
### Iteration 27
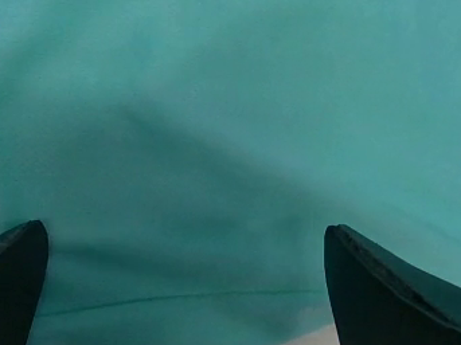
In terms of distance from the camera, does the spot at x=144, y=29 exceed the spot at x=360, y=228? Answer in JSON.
{"result": false}
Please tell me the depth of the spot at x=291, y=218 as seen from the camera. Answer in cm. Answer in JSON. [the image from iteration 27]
{"result_cm": 17.4}

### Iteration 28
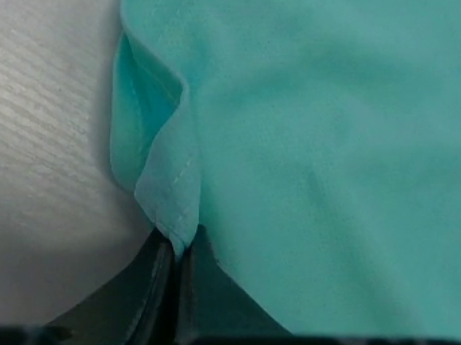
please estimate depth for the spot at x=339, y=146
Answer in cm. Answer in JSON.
{"result_cm": 17.3}
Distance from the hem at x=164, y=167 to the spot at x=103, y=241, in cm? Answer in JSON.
{"result_cm": 2.6}
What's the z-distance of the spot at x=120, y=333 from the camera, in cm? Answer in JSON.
{"result_cm": 7.3}

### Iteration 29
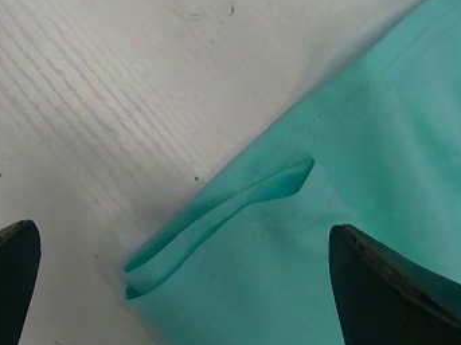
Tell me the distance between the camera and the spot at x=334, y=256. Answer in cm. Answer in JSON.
{"result_cm": 15.0}
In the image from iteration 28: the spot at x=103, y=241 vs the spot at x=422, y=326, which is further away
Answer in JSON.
{"result": "spot at x=422, y=326"}

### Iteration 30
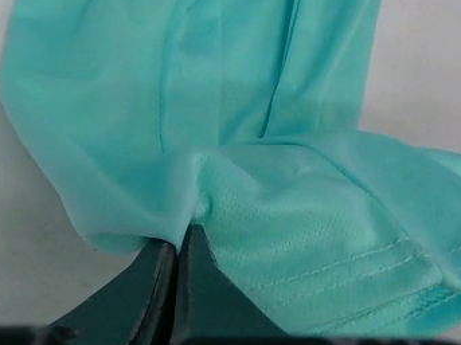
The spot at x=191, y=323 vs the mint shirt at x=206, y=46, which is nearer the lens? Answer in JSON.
{"result": "spot at x=191, y=323"}
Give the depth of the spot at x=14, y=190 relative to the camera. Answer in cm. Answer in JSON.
{"result_cm": 25.0}
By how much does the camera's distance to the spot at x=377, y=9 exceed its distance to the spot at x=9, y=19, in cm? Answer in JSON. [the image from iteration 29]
{"result_cm": 4.5}
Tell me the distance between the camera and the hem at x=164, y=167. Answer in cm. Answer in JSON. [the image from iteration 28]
{"result_cm": 14.4}
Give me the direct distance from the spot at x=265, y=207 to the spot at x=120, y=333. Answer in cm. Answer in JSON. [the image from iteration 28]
{"result_cm": 9.5}
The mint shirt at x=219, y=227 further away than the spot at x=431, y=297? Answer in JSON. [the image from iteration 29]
{"result": true}
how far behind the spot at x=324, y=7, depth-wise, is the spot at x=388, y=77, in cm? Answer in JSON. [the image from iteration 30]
{"result_cm": 5.3}
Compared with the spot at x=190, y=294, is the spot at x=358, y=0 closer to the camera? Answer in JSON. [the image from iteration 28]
{"result": false}
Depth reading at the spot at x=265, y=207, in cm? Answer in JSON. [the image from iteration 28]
{"result_cm": 16.4}
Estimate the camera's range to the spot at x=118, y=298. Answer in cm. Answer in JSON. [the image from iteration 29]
{"result_cm": 20.6}
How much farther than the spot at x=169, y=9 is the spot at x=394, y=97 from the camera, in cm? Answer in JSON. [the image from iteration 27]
{"result_cm": 2.9}
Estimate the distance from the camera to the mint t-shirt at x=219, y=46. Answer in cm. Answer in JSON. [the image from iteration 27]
{"result_cm": 16.4}
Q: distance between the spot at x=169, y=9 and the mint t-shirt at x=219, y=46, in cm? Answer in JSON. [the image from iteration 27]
{"result_cm": 1.9}
